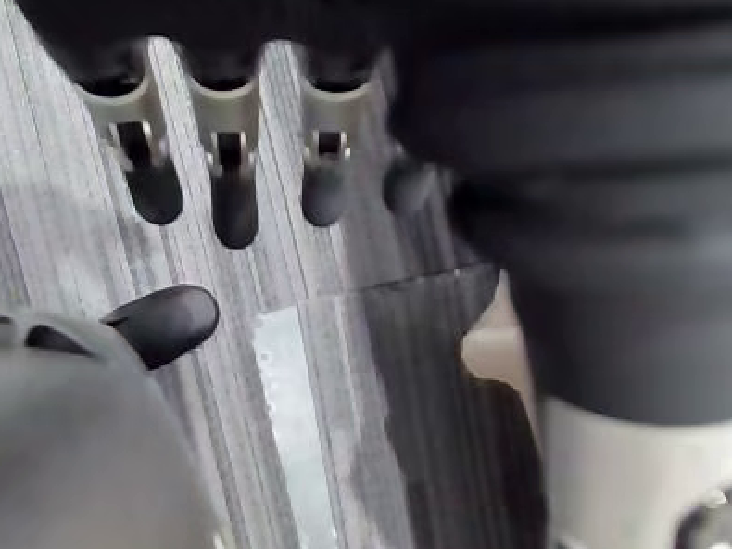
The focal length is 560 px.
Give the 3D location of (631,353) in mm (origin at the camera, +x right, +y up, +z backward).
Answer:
(30, -9, -69)

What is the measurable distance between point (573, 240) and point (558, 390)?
0.03 meters

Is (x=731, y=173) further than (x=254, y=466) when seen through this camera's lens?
No

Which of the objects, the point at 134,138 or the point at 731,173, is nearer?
the point at 731,173

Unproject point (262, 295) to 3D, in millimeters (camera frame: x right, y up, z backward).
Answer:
(-110, -23, -586)

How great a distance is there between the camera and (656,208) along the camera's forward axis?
5.9 centimetres

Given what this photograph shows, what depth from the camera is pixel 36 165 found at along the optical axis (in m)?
0.52

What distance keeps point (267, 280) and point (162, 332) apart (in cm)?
13.9

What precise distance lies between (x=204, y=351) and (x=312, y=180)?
0.44 metres

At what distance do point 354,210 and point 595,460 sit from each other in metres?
0.54

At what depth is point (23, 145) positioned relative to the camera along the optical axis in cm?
52.1

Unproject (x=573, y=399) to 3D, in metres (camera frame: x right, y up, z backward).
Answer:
(0.031, -0.019, -0.089)

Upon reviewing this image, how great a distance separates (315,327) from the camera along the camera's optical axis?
597mm

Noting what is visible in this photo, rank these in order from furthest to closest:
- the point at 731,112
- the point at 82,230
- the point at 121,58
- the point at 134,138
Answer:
the point at 82,230 → the point at 134,138 → the point at 121,58 → the point at 731,112

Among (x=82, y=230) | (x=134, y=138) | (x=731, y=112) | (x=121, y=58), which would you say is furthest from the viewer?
(x=82, y=230)

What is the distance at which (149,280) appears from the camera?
527 millimetres

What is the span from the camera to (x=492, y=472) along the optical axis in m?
0.61

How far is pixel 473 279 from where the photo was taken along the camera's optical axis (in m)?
0.64

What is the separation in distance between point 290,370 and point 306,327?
0.05 m

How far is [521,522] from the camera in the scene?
0.61 meters

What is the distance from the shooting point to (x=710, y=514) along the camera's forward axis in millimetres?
97

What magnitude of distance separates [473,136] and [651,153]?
0.055ft

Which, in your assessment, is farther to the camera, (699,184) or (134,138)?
(134,138)
